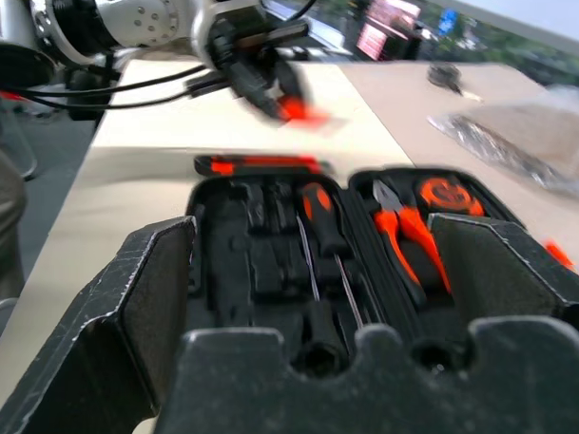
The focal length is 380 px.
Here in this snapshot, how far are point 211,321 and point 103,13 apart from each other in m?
0.258

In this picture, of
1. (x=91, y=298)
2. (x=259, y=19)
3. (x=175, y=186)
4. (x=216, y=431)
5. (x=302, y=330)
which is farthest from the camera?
(x=175, y=186)

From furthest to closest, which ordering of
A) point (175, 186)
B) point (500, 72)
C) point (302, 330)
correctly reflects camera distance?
point (500, 72) → point (175, 186) → point (302, 330)

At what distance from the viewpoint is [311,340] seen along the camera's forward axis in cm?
23.4

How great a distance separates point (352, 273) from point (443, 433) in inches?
9.55

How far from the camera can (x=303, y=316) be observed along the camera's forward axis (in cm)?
24.8

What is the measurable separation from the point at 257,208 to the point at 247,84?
10.3cm

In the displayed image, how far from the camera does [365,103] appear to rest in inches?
23.18

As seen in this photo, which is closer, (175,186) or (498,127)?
(175,186)

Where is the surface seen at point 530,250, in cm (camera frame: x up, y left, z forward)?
(-0.6, -4.3, 6.8)

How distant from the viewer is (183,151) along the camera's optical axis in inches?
17.20

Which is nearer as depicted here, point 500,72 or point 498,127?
point 498,127

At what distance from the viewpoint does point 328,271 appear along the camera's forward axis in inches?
10.87

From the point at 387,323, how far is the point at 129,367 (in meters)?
0.208

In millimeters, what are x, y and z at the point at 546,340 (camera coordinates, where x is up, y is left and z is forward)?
(-16, -33, 48)

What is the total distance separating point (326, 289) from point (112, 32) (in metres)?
0.272

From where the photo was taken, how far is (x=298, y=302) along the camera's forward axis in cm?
26.6

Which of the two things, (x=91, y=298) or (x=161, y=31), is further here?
(x=161, y=31)

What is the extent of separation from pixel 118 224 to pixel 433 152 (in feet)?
1.229

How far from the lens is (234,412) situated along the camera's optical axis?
0.128ft

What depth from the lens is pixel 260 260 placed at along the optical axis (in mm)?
282

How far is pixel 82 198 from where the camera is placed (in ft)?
1.175

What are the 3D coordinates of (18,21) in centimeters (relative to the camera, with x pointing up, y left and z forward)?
(15.7, 21.7, 30.0)
